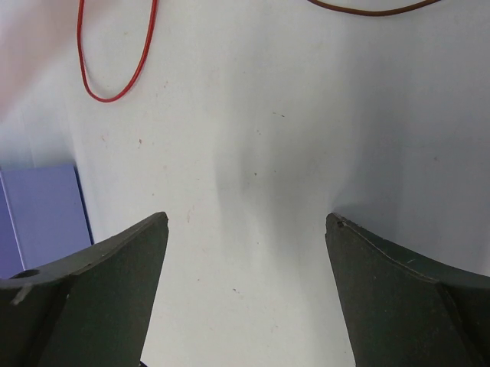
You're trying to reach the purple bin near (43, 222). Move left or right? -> Left for the purple bin near (43, 222).
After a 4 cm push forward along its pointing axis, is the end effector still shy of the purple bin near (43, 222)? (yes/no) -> Yes
